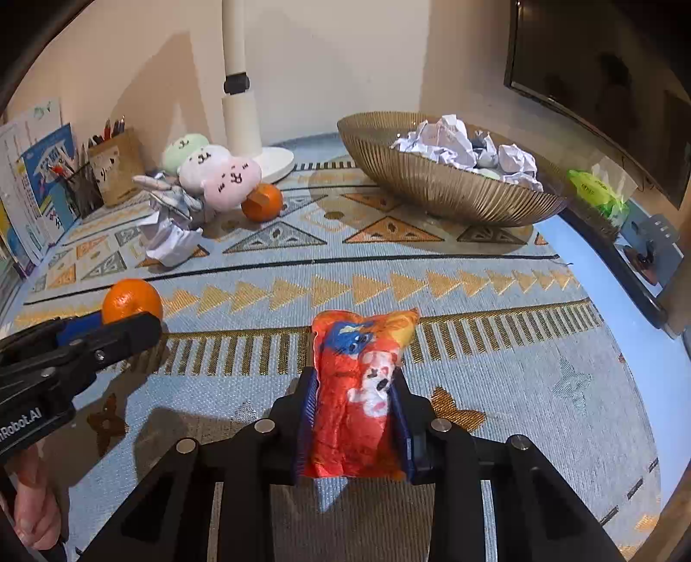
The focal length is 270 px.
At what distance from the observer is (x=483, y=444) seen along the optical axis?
0.070 metres

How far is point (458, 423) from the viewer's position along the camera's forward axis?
12.0 cm

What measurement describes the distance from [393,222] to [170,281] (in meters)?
0.203

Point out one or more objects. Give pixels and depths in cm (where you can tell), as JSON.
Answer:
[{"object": "green tissue pack", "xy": [598, 193]}, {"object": "white lamp stand", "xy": [242, 108], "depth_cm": 26.0}, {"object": "red-orange snack packet", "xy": [361, 389], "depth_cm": 9.9}]

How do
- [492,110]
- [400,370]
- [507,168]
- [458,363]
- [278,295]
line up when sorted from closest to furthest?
1. [400,370]
2. [458,363]
3. [278,295]
4. [507,168]
5. [492,110]

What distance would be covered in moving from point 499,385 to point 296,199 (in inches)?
9.73

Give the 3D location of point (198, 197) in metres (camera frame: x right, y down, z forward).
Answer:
(-0.125, -0.088, 0.185)

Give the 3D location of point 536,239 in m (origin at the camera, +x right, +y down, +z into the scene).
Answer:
(0.211, -0.070, 0.237)

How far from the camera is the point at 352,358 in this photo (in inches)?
4.32

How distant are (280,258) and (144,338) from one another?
120 millimetres

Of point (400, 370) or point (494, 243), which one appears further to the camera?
point (494, 243)

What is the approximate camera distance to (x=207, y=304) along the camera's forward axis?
0.169 metres

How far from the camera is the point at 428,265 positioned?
0.651ft

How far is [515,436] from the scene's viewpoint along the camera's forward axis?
66 millimetres

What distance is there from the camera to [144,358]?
137mm

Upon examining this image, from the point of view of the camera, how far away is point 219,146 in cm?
18.7

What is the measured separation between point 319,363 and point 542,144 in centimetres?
62.5

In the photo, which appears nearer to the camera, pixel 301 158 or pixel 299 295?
pixel 299 295
